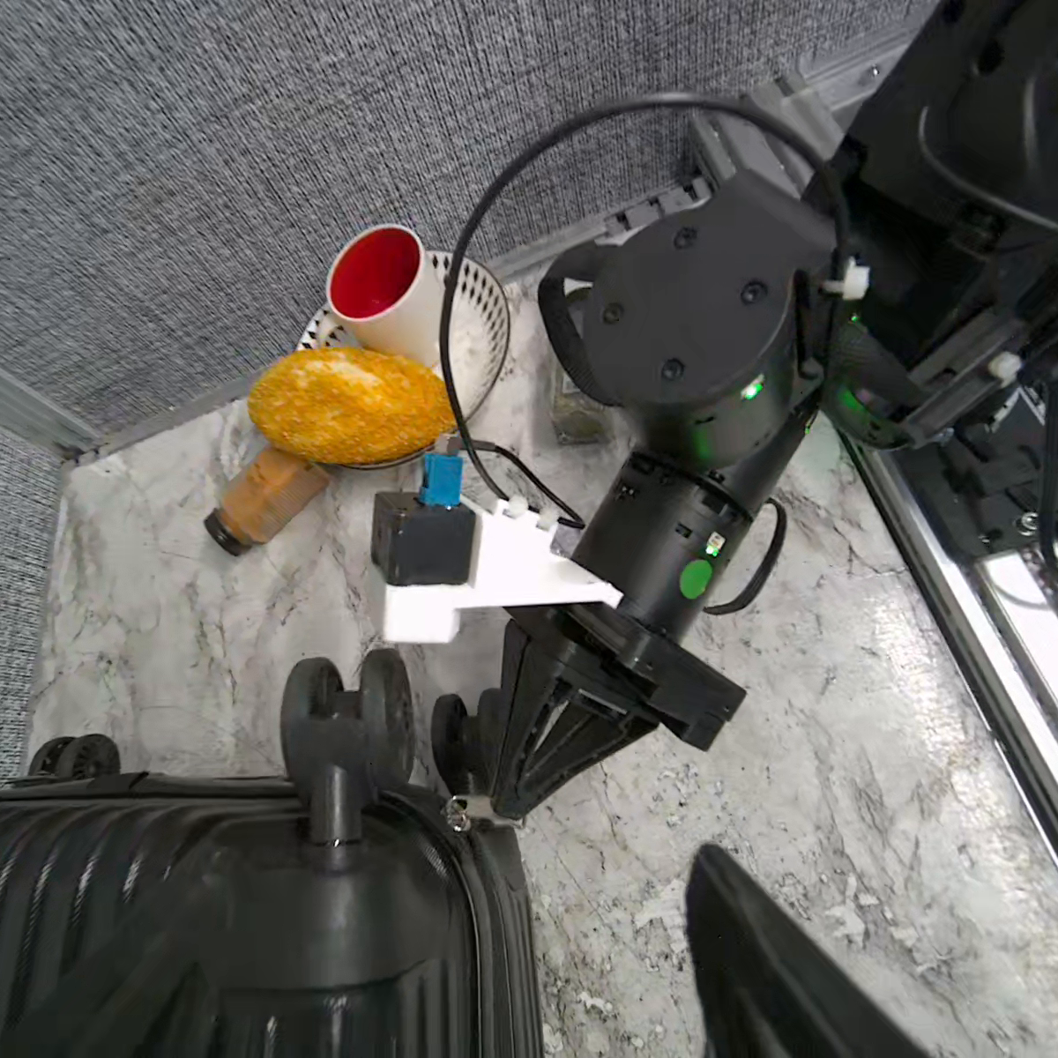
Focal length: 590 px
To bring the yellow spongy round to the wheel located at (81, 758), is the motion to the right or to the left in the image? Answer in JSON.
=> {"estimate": "left"}
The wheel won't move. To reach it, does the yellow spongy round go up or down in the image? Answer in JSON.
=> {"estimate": "down"}
